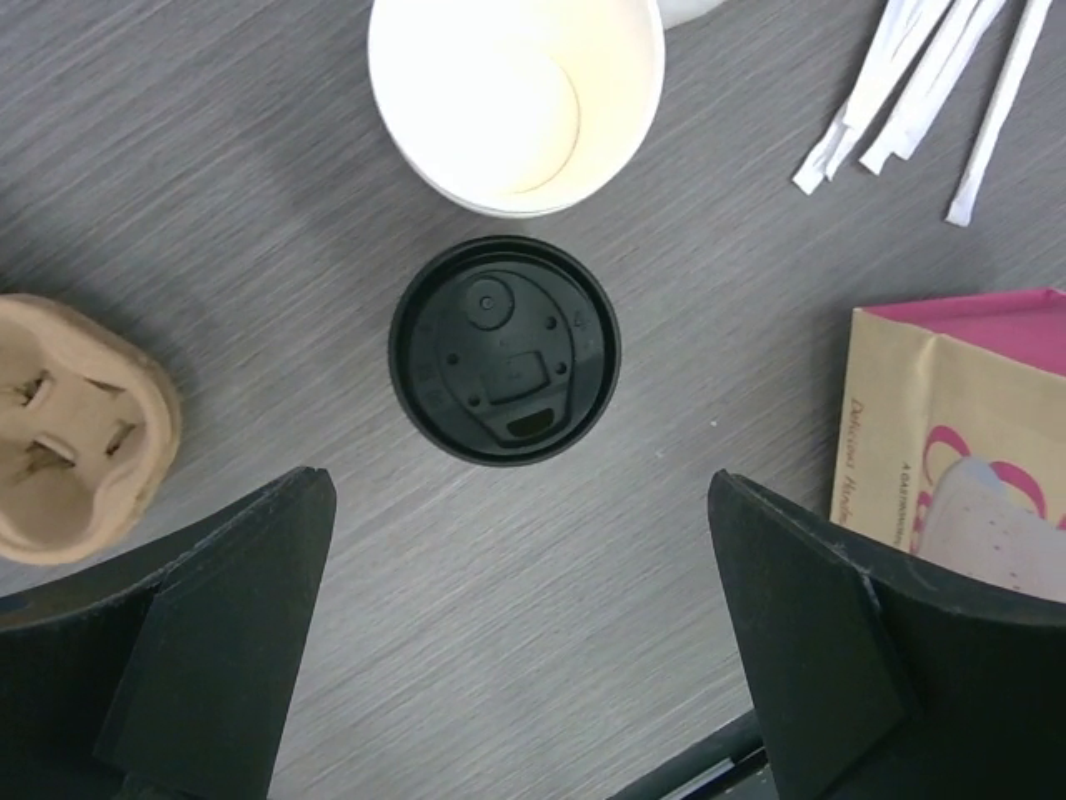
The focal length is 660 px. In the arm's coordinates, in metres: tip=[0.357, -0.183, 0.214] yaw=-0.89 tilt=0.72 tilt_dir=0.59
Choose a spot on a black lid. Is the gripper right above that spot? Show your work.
Black lid: at (505, 350)
Where the gripper would land: (501, 412)
Gap right in the picture ~ 0.001 m
Gap up in the picture ~ 0.024 m
Picture right, in the arm's axes = (cos(yaw), sin(yaw)) = (cos(-0.89), sin(-0.89)) = (0.629, -0.777)
Picture up, in the arm's axes = (-sin(yaw), cos(yaw)) = (0.777, 0.629)
Move = gap right * picture right + gap up * picture up = 0.001 * (0.629, -0.777) + 0.024 * (0.777, 0.629) = (0.019, 0.014) m
Target = tip + move = (0.357, -0.183) + (0.019, 0.014) = (0.376, -0.169) m
Distance to move = sqrt(0.019**2 + 0.014**2) = 0.024 m
Lined up (within 0.02 m)? 0.024 >= 0.02, so no
